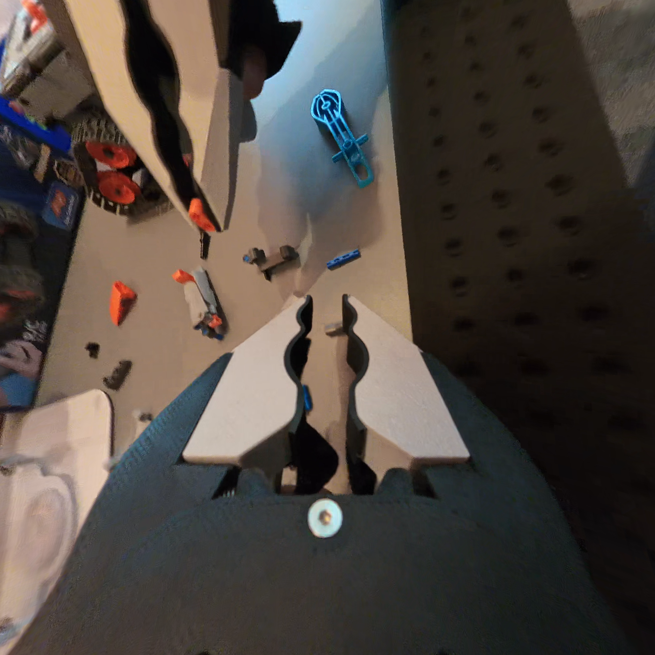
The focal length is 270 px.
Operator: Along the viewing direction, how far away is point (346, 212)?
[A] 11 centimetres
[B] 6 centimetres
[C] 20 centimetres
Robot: [C] 20 centimetres
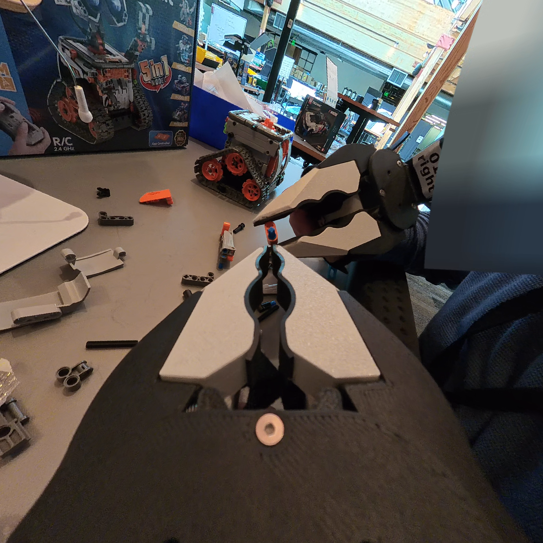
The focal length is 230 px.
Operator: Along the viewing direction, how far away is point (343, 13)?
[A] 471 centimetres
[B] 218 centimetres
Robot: [A] 471 centimetres
